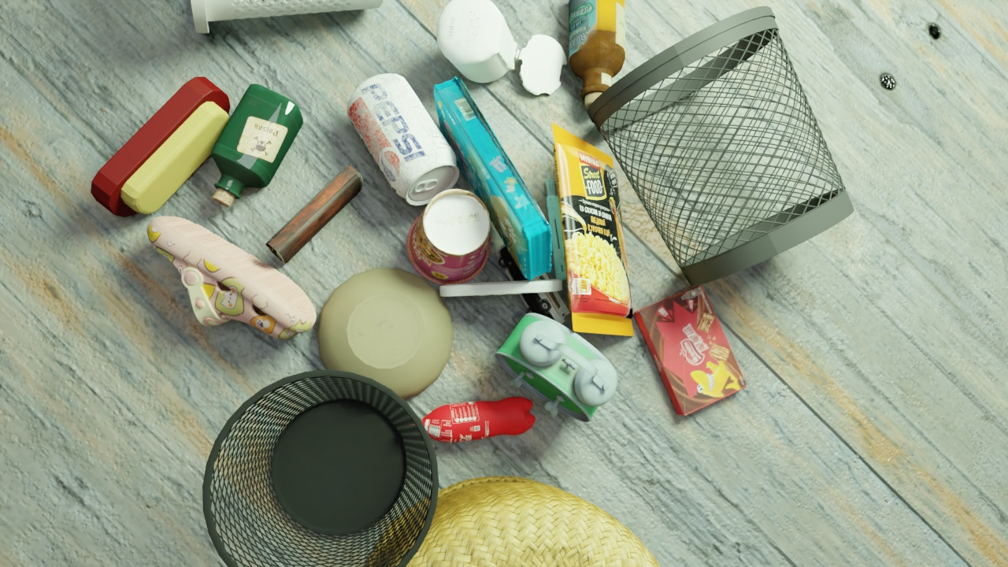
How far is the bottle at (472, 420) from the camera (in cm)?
79.0
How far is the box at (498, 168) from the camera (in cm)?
77.5
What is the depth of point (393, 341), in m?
0.763
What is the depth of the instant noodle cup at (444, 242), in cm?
78.7
